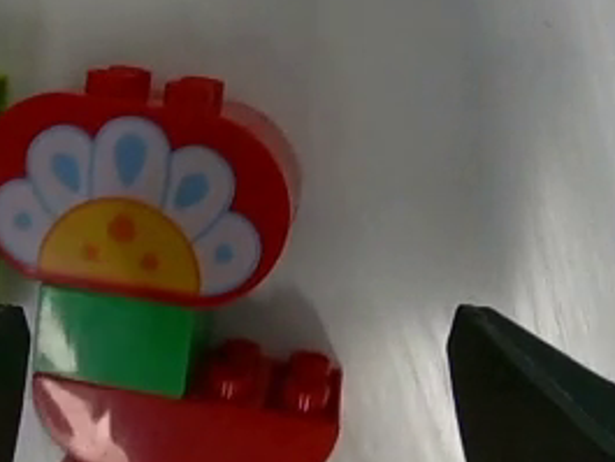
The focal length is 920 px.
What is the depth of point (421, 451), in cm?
21.1
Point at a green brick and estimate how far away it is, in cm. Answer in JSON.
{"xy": [100, 337], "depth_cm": 18.3}
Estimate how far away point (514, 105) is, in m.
0.195
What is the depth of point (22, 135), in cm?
17.7
